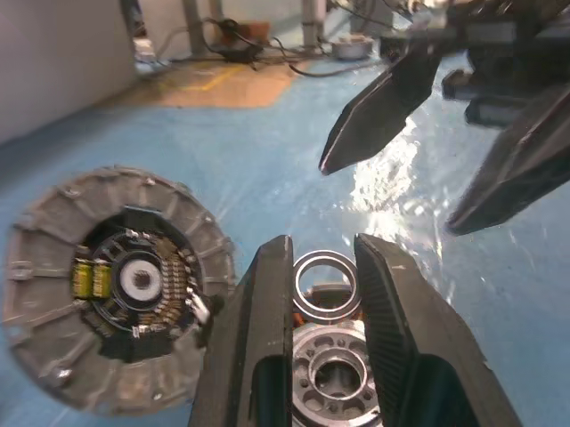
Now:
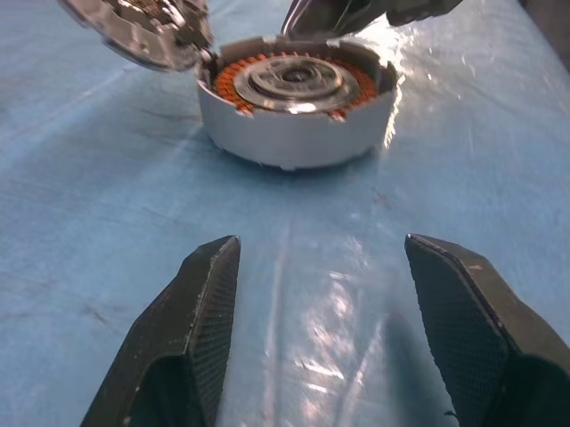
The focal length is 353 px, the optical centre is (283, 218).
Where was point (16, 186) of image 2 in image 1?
out of view
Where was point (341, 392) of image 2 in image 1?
out of view
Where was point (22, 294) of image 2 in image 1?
out of view
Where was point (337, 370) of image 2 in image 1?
out of view
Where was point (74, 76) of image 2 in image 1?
hidden
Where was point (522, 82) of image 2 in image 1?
out of view
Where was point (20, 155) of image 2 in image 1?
out of view
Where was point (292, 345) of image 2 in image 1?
out of view
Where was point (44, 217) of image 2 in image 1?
out of view
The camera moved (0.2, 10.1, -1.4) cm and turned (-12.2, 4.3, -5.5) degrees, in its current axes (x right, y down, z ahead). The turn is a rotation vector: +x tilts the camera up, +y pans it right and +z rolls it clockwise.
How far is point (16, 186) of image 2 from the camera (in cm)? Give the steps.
Match in image 1: out of view, so can't triangulate
Estimated depth ≈ 14.6 cm
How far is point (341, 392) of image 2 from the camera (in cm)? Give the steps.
Match in image 1: out of view, so can't triangulate
Estimated depth ≈ 9.4 cm
